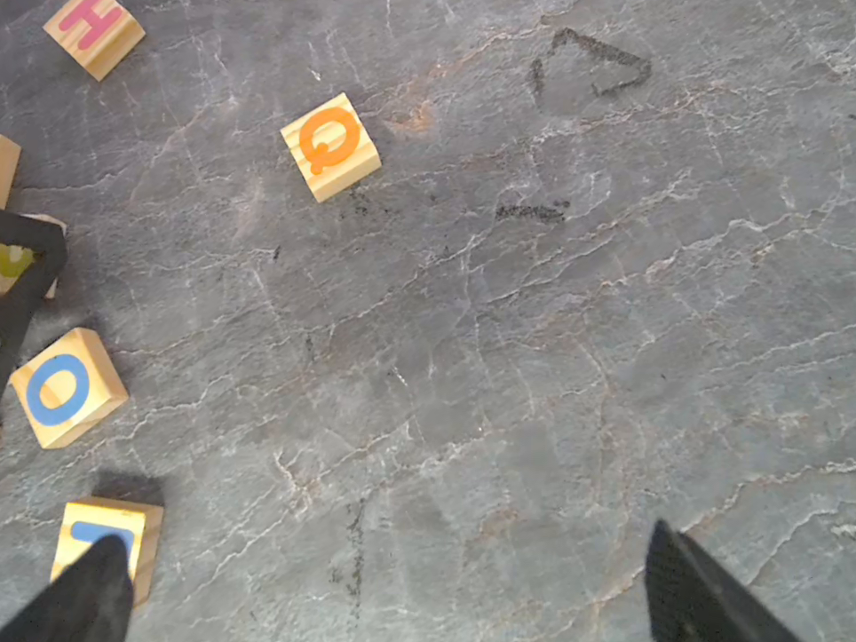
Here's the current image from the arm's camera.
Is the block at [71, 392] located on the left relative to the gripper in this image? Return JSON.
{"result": true}

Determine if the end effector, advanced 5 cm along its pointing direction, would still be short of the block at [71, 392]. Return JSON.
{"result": true}

